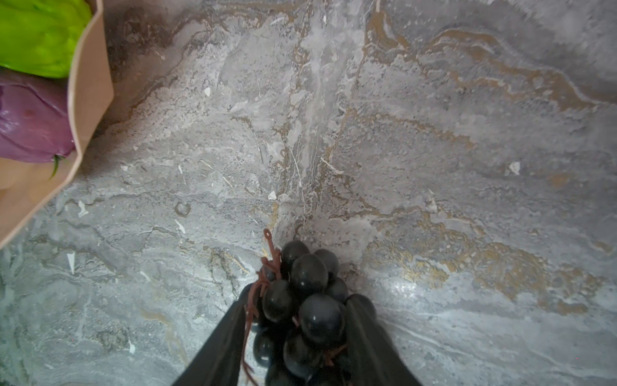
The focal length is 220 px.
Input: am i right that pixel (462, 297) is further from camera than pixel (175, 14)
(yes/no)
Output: no
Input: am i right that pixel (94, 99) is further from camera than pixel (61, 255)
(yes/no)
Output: no
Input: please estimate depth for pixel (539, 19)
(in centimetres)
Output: 11.3 centimeters
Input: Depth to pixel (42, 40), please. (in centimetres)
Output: 12.8 centimeters
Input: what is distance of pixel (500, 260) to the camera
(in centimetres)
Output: 12.3 centimeters
